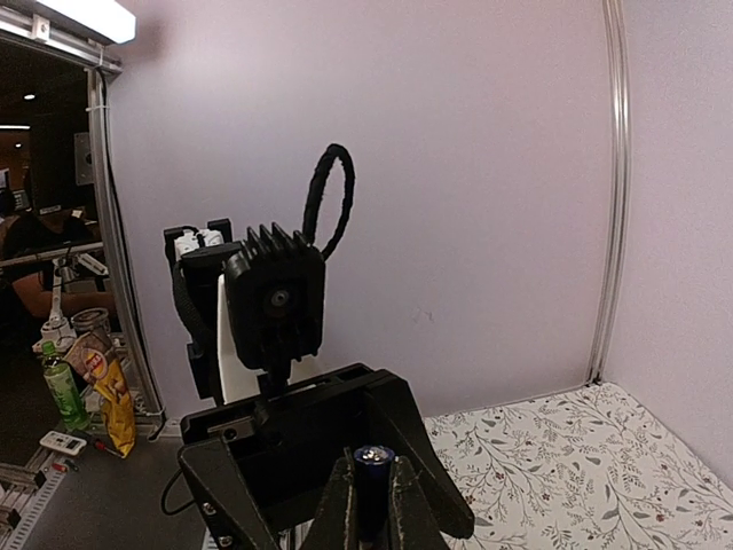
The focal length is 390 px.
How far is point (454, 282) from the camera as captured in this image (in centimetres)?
74.3

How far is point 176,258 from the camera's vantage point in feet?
1.448

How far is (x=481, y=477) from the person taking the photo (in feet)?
1.904

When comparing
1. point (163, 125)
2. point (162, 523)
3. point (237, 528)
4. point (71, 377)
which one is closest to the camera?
point (237, 528)

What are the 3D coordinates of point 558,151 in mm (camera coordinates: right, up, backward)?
(379, 241, -694)

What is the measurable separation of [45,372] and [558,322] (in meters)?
1.141

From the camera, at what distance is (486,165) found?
0.684m

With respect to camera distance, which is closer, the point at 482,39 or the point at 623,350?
the point at 482,39

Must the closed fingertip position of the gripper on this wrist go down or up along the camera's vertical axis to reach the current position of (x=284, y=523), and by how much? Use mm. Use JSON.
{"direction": "down", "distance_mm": 71}

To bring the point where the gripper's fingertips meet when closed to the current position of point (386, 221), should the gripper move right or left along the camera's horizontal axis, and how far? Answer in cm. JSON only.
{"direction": "right", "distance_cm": 3.1}

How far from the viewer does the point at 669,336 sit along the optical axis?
61.9cm

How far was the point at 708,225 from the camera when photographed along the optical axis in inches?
19.98

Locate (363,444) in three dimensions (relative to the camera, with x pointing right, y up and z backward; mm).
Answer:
(-2, -85, -182)

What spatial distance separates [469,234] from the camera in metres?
0.718

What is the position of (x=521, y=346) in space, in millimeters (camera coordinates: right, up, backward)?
(338, -163, -809)

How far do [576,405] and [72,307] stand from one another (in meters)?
1.167

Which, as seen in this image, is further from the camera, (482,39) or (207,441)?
(482,39)

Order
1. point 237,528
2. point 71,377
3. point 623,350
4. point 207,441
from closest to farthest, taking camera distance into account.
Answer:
point 237,528, point 207,441, point 71,377, point 623,350

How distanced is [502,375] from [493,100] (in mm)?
577

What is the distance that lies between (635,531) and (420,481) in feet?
1.832

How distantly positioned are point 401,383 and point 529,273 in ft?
2.178

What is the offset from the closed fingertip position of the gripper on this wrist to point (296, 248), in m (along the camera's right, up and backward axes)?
(-0.028, 0.061, -0.047)

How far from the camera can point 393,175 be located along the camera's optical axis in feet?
2.195

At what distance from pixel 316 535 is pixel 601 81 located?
907 millimetres

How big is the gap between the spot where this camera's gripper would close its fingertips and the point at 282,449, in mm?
84

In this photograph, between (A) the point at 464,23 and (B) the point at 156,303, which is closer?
(A) the point at 464,23

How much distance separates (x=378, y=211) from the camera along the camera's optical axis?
26.98 inches
